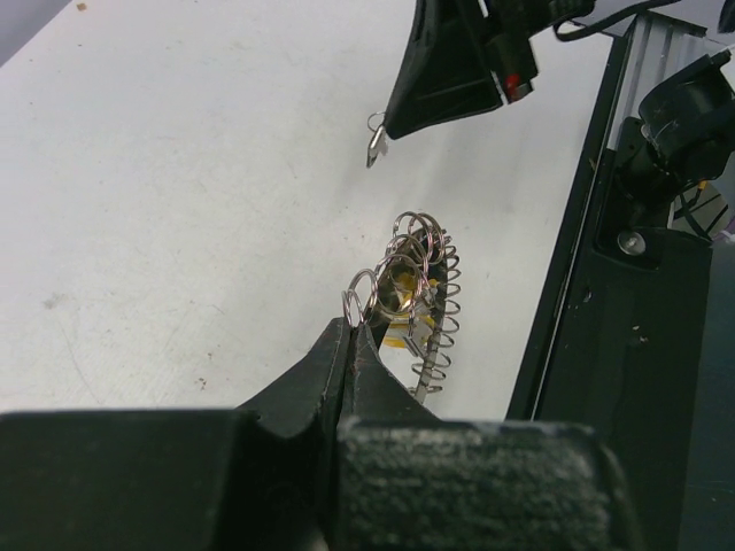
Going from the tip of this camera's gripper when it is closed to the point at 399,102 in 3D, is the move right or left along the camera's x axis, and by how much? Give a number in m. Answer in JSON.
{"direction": "right", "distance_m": 0.027}

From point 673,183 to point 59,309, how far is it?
2.051ft

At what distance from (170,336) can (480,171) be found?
374 millimetres

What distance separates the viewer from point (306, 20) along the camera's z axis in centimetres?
60.7

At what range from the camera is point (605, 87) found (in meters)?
0.579

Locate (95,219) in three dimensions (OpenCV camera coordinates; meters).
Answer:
(-0.286, -0.065, 0.475)

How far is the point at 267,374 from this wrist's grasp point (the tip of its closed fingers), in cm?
28.8

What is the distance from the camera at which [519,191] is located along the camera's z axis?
507 mm

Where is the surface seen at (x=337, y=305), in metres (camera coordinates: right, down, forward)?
(-0.028, 0.025, 0.445)

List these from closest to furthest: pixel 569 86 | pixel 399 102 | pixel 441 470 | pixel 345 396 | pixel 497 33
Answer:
pixel 441 470 → pixel 345 396 → pixel 497 33 → pixel 399 102 → pixel 569 86

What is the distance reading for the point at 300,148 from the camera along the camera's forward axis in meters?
0.520

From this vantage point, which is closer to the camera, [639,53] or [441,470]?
[441,470]

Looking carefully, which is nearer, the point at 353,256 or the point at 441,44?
the point at 441,44

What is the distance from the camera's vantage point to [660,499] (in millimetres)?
380

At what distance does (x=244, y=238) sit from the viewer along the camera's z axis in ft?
1.547

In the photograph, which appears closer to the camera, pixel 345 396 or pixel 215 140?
pixel 345 396

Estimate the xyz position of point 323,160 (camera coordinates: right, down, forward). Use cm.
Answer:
(-4.8, -13.7, 51.5)

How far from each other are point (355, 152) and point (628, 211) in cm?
30.9

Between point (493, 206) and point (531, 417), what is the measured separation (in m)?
0.225

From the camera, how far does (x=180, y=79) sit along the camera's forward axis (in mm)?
557

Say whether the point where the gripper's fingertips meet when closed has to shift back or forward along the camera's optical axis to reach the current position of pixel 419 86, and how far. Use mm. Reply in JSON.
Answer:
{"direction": "forward", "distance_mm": 132}

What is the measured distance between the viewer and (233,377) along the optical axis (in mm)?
413

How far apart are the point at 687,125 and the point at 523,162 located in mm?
164

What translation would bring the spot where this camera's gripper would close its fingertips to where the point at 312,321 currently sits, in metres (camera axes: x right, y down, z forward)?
(-0.045, 0.023, 0.288)

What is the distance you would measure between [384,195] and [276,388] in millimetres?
425

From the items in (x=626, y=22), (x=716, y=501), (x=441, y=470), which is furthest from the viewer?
(x=626, y=22)

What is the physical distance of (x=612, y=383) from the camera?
41.9cm
